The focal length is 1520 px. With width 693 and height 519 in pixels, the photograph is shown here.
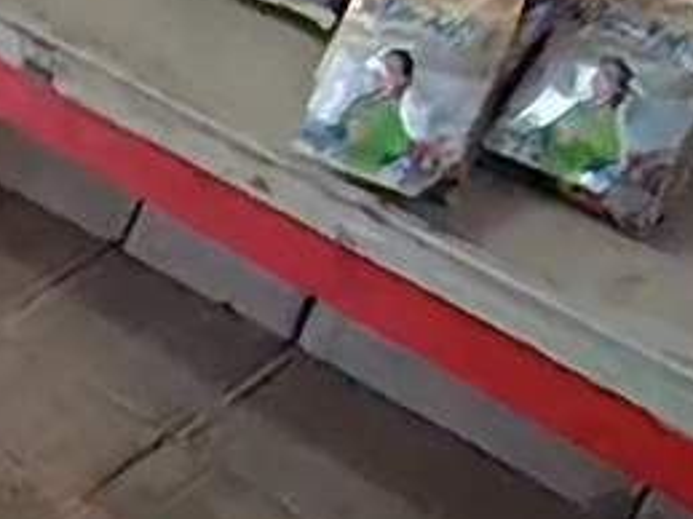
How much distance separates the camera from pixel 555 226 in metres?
0.71

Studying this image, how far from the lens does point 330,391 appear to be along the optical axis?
1.25m

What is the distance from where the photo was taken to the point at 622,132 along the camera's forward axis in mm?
700

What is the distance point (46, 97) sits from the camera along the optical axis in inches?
32.24

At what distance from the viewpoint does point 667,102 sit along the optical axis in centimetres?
70.0

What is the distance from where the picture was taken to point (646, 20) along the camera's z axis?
714mm

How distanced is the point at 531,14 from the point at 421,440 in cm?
57.4

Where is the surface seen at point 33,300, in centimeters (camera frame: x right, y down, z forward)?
(-27.1, 3.6, 130.2)

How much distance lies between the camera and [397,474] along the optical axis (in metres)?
1.19

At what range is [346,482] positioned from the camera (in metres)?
1.18

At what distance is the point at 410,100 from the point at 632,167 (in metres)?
0.10

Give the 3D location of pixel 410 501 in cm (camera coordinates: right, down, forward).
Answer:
(5.0, 18.9, 117.7)

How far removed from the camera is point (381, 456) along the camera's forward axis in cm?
120.3

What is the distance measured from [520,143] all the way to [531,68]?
0.03 meters

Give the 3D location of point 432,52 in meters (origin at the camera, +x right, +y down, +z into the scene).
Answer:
(0.038, -0.092, 0.693)

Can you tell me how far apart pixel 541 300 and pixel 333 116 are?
5.11 inches

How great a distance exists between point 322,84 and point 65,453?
0.55 m

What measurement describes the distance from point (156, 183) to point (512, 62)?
20.3 cm
